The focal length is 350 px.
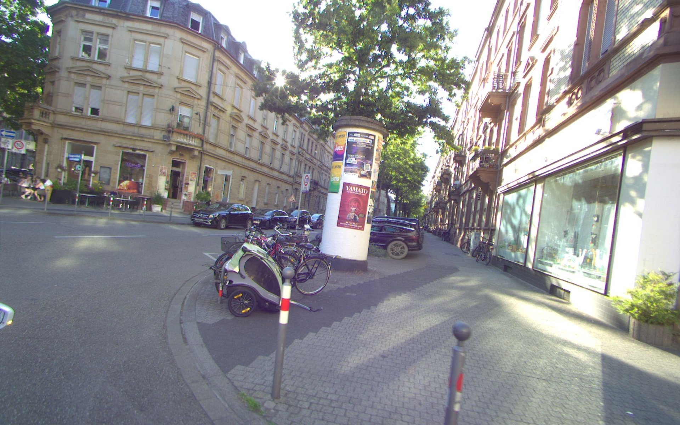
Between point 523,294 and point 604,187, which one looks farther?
point 604,187

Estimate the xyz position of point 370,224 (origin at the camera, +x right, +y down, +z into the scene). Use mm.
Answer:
(830, 59, 10112)

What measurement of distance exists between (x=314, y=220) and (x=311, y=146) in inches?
796

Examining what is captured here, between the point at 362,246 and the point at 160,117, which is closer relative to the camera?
the point at 362,246

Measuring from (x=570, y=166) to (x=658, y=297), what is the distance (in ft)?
13.8

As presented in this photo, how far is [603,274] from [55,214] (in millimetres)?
20587

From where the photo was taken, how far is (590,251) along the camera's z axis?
27.5ft

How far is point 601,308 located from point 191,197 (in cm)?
2502

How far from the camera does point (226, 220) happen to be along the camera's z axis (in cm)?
1951

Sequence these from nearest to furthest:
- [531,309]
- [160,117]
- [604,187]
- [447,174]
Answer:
[531,309], [604,187], [160,117], [447,174]

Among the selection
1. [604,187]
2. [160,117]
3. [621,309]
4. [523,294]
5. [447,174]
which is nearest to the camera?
[621,309]

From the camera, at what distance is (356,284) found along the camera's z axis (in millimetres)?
8230

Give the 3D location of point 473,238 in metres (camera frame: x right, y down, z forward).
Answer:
(7.62, 0.91, 20.22)

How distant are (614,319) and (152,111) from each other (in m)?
26.9

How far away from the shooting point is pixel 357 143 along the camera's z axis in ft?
31.8

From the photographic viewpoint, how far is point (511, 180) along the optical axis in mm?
14441

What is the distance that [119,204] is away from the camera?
20.3 m

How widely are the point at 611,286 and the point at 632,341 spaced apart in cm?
131

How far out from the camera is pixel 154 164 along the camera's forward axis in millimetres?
24091

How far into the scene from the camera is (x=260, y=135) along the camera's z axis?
114ft

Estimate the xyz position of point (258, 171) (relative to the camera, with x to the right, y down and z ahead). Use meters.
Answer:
(-8.40, -4.85, 35.08)

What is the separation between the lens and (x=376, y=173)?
396 inches

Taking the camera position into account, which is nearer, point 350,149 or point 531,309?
point 531,309
